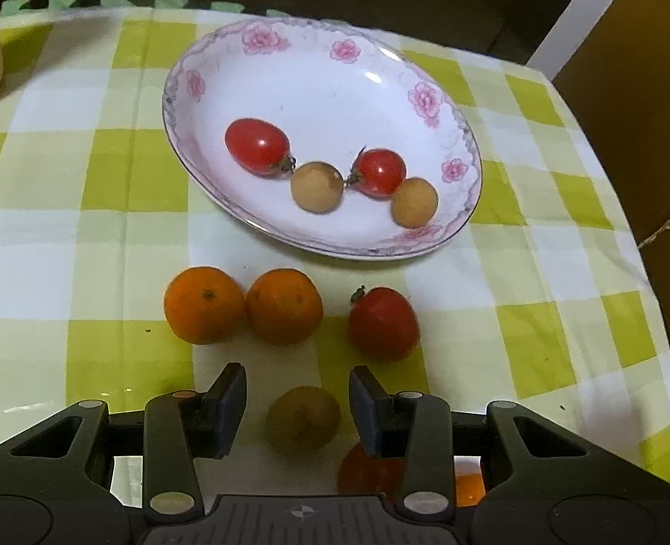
Quick one: depth of the spot at (187, 108) in m?
Answer:
0.200
Does the spot at (406, 219) lie farther from the camera than the spot at (608, 112)? (Y/N)
Answer:
N
Please verify whether the lens is less than 0.2m from the spot at (524, 451). (Y/N)
Answer:
Y
